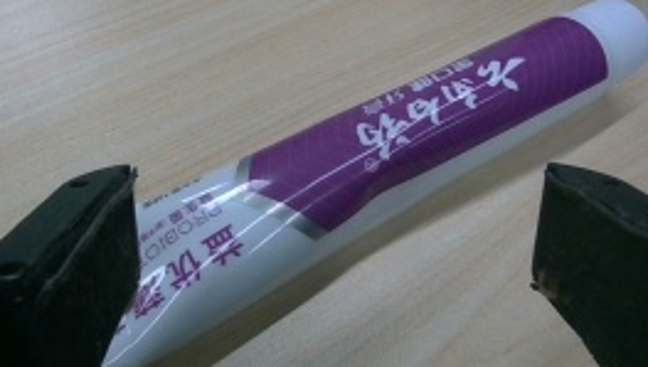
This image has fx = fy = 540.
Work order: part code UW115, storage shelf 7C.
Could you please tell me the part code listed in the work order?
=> UW115
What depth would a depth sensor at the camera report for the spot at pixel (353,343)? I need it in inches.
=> 5.2 in.
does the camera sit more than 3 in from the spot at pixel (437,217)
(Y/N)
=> Y.
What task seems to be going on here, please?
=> Apparently preparing to grasp an item
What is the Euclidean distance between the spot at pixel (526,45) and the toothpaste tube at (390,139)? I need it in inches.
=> 2.1 in.
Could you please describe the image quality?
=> Slightly soft and low-resolution, with some glare
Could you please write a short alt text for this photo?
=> A purple and white tube with Chinese lettering lies on a light wood-grain surface between two dark gripper fingers.
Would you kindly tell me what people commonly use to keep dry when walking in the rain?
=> An umbrella or a raincoat
